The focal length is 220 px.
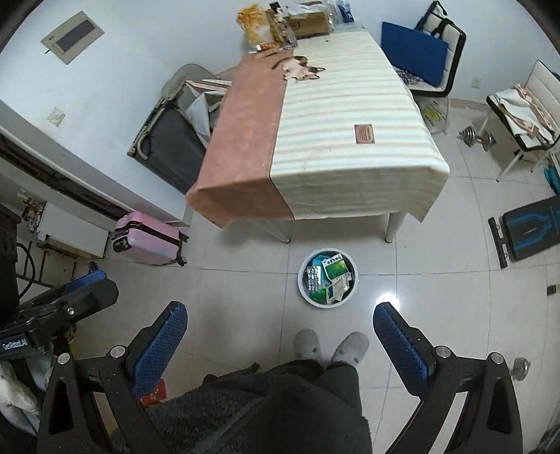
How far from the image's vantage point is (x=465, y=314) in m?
0.80

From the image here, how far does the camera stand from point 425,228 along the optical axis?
103.0 cm

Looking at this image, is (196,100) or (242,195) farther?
(196,100)

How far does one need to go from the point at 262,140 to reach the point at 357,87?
14.42 inches

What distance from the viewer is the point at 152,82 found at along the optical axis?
3.670 ft

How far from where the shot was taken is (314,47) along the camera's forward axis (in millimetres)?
802

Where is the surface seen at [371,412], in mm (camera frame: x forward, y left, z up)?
(781, -473, -939)

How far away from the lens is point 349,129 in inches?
21.72

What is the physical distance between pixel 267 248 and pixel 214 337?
64.6 cm

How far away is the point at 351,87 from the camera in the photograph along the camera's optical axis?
0.62m

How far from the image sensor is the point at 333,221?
1229 mm

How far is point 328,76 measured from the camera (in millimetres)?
676

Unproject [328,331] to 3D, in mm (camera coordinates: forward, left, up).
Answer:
(1032, -247, -525)

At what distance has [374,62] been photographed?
63.6 cm

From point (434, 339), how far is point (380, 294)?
0.40 meters

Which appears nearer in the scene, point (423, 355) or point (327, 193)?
point (423, 355)

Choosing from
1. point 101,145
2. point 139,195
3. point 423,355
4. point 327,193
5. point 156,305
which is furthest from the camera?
point 156,305

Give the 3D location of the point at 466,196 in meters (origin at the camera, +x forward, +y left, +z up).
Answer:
(0.986, -1.105, 0.202)

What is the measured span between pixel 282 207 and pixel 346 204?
0.20 m

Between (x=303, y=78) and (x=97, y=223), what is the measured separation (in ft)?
7.71

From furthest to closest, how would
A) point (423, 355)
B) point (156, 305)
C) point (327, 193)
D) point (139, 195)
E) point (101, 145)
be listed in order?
point (156, 305)
point (139, 195)
point (101, 145)
point (327, 193)
point (423, 355)

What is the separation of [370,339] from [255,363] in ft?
2.09

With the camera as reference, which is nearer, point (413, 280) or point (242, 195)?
point (242, 195)
